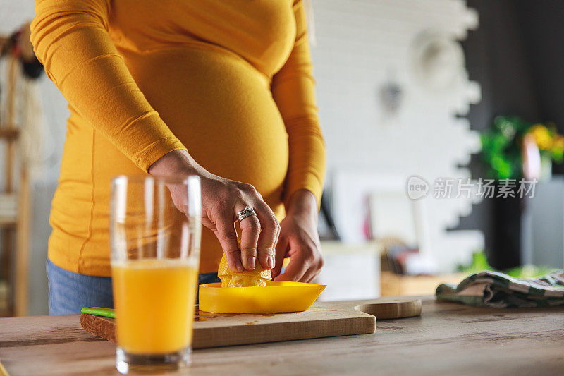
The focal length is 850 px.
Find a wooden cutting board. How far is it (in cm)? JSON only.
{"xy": [280, 324], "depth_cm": 81.4}
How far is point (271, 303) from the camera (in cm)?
87.4
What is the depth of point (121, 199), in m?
0.681
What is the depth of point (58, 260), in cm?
107.6
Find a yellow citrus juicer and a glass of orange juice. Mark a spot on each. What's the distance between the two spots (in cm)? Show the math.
Yellow citrus juicer: at (255, 293), depth ≈ 86.5 cm
Glass of orange juice: at (155, 269), depth ≈ 68.2 cm
Gap across the image ≈ 8.5 cm
Depth gap = 86.5 - 68.2 = 18.3 cm
Distance = sqrt(gap across the image^2 + depth gap^2) = sqrt(8.5^2 + 18.3^2) = 20.2 cm
